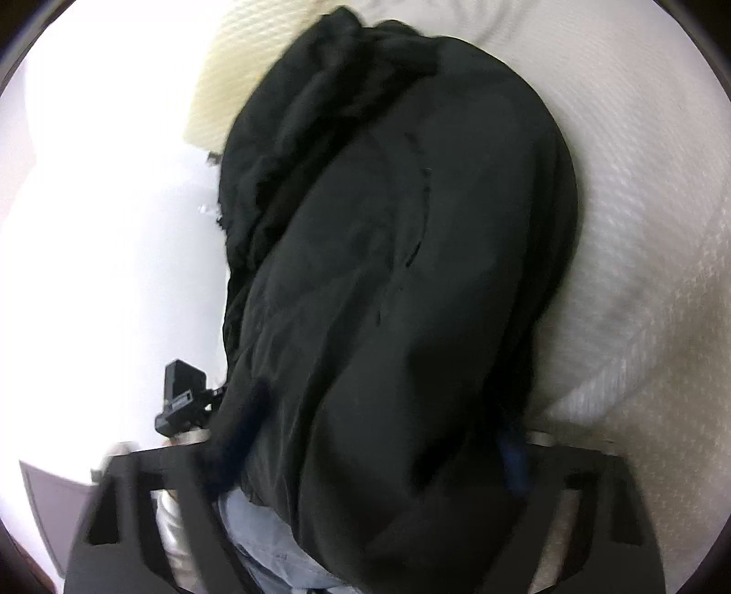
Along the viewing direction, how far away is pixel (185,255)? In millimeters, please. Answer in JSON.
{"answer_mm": 1420}
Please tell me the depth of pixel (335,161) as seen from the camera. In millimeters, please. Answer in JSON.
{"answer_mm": 249}
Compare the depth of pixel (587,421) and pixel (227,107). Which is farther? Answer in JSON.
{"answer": "pixel (227,107)"}
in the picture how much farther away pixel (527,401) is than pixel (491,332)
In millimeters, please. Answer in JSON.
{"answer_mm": 21}
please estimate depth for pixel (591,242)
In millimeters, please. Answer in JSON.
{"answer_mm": 91}
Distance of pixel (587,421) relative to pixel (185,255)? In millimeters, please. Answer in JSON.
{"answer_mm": 1807}
